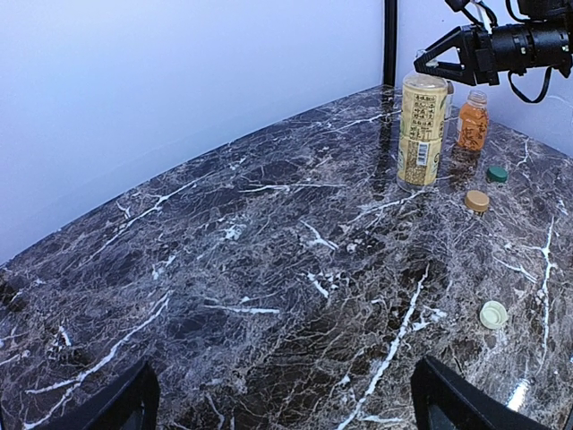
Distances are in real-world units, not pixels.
Operator: Please give distance of point (194, 387) from point (349, 227). Reply in plain English.
Robot: roughly 27.2 centimetres
Operator: From this vantage point, how far off is point (272, 205)? Reply in plain English.
Robot: The depth is 45.2 centimetres.
Operator: Tell me how far into the scene point (253, 365) sits, measured from the camera. Reply in plain English.
Robot: Point (253, 365) sits about 26.9 centimetres away.
Operator: Give me the depth of point (194, 387). Reply in plain English.
Robot: 25.4 centimetres.
